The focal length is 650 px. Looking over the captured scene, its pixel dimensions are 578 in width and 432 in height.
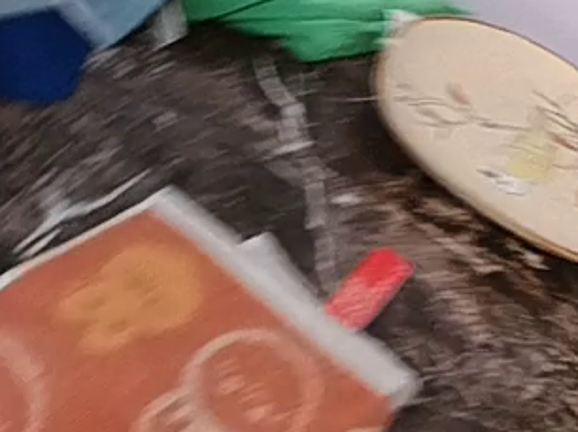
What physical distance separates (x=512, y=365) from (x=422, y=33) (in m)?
0.219

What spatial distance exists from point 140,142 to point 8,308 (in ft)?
0.385

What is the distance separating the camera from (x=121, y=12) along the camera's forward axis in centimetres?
34.1

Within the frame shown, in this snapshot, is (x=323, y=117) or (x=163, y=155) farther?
(x=323, y=117)

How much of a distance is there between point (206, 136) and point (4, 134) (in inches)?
4.01

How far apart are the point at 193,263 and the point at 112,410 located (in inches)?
2.81

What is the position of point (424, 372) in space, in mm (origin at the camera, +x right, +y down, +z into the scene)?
(60, 67, 272)

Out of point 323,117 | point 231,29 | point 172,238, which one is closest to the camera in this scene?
point 172,238

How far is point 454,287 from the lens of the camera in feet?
1.008

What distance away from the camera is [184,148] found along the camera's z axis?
31.8cm

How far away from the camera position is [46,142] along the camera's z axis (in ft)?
0.977

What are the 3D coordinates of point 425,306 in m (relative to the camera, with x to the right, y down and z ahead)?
(0.064, 0.041, 0.295)

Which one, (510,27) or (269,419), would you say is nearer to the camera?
(269,419)

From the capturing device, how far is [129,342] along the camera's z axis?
0.749 feet

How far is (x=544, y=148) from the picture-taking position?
0.384 meters

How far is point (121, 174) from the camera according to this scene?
0.977 feet

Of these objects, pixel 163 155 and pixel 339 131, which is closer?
pixel 163 155

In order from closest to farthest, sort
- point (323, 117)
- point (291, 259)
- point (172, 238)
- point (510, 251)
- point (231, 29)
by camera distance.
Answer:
point (172, 238) → point (291, 259) → point (510, 251) → point (323, 117) → point (231, 29)

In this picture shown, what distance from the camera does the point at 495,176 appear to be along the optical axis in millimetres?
352

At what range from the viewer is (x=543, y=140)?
0.389m

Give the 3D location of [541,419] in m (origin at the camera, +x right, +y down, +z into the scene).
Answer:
(0.118, 0.090, 0.273)

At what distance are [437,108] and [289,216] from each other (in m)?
0.129

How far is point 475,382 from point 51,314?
7.20 inches
